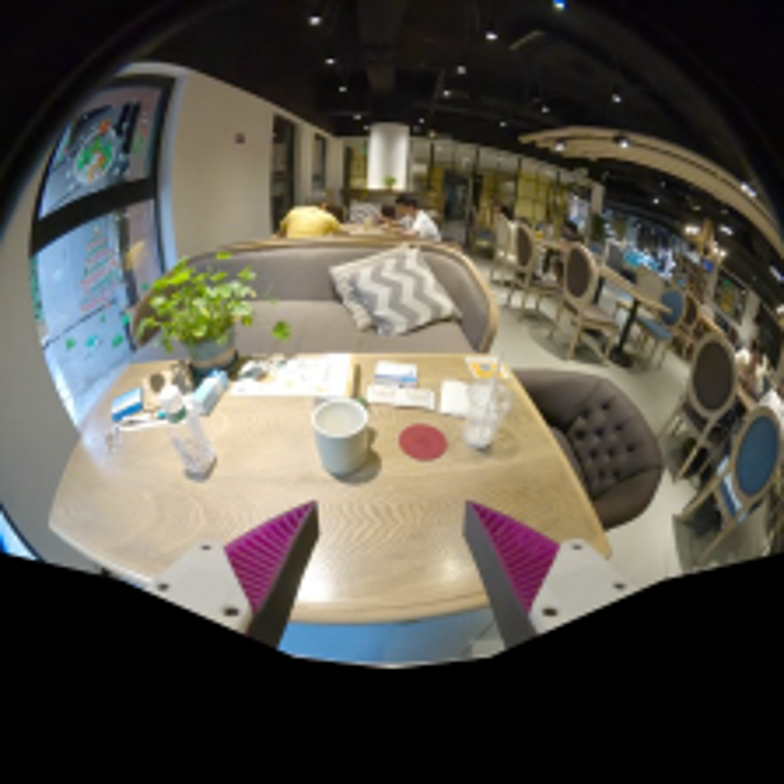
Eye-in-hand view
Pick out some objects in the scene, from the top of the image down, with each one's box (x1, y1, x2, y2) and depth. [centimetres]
- wooden dining chair: [490, 210, 514, 284]; 350.5 cm
- wooden dining chair: [508, 224, 564, 318]; 266.5 cm
- gray sofa: [133, 238, 497, 364]; 148.2 cm
- wooden dining chair: [550, 242, 620, 364]; 194.5 cm
- gray zigzag pillow: [329, 245, 410, 332]; 144.2 cm
- gray zigzag pillow: [350, 248, 462, 336]; 134.1 cm
- green potted plant: [136, 259, 290, 374]; 55.0 cm
- gray tufted armchair: [514, 371, 662, 528]; 71.3 cm
- clear drinking glass: [462, 382, 511, 448]; 50.8 cm
- clear plastic bottle: [158, 385, 217, 480]; 41.8 cm
- white mug: [312, 399, 368, 476]; 50.7 cm
- red round coaster: [399, 424, 448, 462]; 56.0 cm

